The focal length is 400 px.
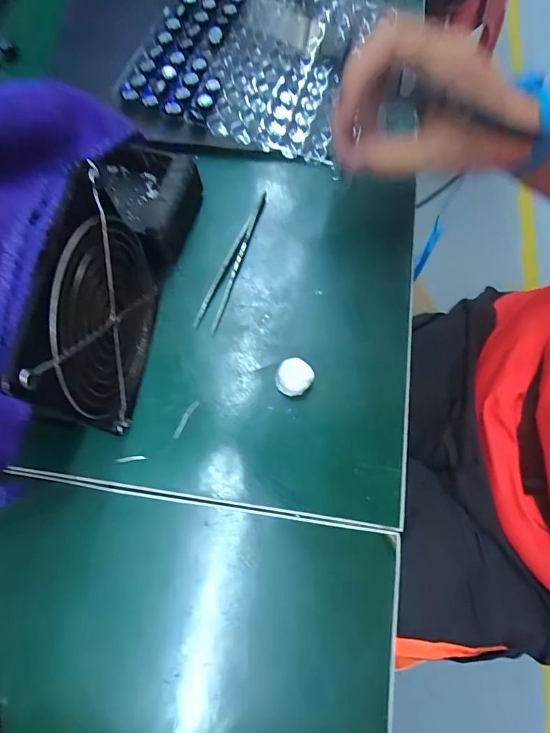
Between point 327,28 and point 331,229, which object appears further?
point 327,28

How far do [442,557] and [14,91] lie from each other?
0.437 m

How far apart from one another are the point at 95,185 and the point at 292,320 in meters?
0.156

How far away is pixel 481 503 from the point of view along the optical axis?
1.207 ft

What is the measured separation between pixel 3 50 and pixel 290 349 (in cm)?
40.2

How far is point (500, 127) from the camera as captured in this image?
26.7cm

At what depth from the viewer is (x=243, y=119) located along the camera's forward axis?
1.123 feet

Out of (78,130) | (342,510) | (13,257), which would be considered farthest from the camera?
(342,510)

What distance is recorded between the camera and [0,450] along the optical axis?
0.195 meters

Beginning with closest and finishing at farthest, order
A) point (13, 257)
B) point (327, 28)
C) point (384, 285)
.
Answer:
point (13, 257) → point (384, 285) → point (327, 28)

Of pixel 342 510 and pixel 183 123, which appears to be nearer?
pixel 342 510

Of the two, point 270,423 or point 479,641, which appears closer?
point 270,423

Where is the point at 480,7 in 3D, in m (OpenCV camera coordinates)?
(0.500, -0.874, 0.969)

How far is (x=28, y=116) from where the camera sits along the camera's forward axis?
185mm

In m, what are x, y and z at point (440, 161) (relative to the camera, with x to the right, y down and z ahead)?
(0.118, -0.146, 0.284)

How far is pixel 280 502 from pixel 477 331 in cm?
30.7

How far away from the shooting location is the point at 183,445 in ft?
0.885

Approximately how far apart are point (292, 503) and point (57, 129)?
24.7 centimetres

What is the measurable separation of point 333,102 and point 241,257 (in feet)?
0.644

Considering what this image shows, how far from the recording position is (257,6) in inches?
15.89

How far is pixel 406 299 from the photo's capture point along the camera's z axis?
1.028 feet

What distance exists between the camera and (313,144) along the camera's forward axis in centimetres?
33.8

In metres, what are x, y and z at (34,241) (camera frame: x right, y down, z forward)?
(-0.102, -0.053, 0.168)
